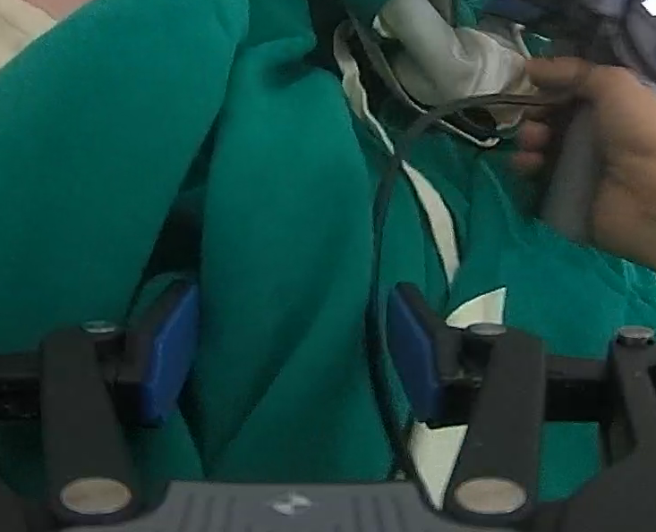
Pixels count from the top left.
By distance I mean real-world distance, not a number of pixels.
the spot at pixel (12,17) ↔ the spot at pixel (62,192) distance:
16.4 cm
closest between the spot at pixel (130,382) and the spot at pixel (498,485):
the spot at pixel (498,485)
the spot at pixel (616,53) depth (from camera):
30.9 cm
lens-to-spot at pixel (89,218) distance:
15.0 cm
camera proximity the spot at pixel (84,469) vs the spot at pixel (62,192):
the spot at pixel (84,469)
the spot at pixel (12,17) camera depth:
26.0 cm
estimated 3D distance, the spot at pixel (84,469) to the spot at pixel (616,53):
32.2 cm
